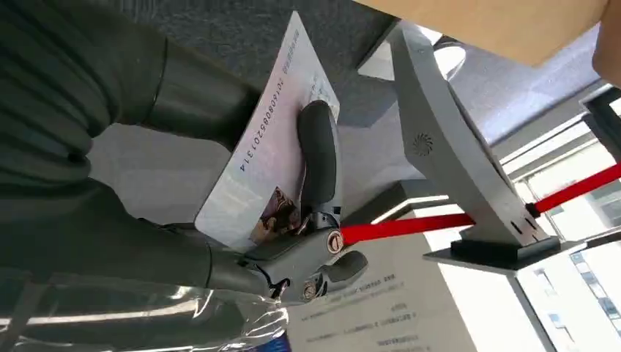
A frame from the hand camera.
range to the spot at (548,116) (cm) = 310
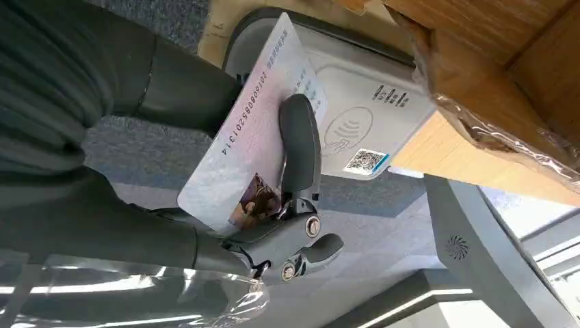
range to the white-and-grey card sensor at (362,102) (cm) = 17
